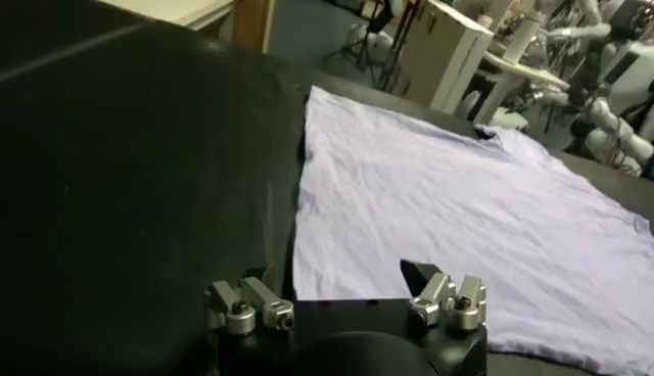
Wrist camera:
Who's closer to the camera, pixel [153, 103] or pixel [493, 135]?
pixel [153, 103]
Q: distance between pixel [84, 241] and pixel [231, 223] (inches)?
4.1
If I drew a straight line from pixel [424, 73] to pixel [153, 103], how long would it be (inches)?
53.7
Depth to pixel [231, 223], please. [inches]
11.4
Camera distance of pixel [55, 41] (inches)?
17.6
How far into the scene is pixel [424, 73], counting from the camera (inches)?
59.8
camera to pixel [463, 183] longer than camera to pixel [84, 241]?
yes
